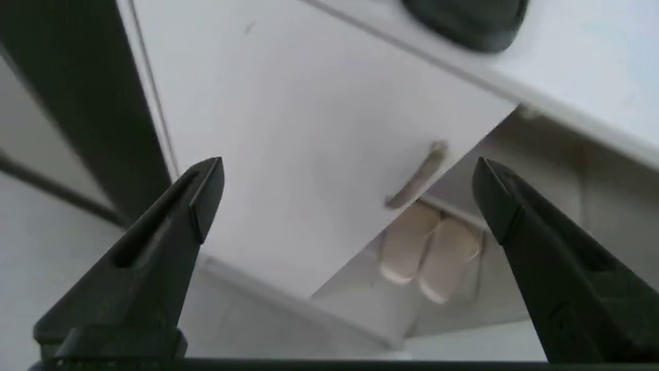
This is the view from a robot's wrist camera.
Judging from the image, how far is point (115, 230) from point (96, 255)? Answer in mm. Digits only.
69
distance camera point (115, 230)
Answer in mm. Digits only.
823
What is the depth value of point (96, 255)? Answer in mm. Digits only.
790
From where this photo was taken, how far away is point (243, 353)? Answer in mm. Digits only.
759
